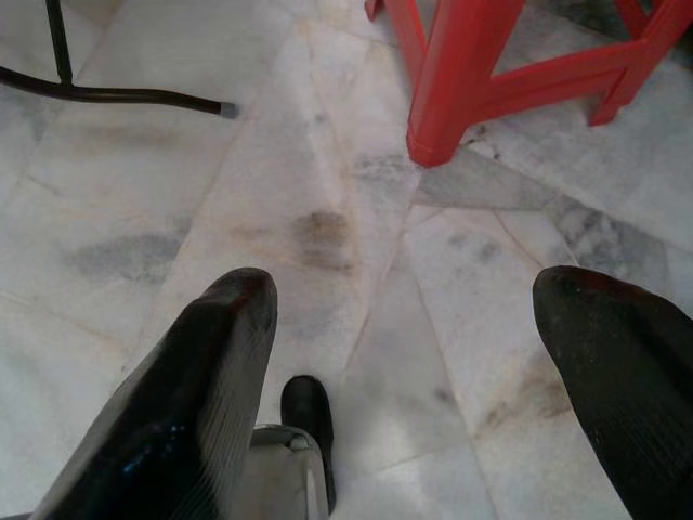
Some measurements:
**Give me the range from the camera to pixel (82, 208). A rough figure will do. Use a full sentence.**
In this image, the depth of pixel (82, 208) is roughly 0.73m.

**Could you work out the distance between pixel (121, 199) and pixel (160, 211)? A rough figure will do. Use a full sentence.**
Taking depth into account, pixel (121, 199) and pixel (160, 211) are 0.07m apart.

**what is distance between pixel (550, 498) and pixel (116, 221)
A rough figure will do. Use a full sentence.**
The actual distance between pixel (550, 498) and pixel (116, 221) is close to 0.79m.

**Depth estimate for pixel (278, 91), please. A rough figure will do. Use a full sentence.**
The distance between the lens and pixel (278, 91) is 0.76m.

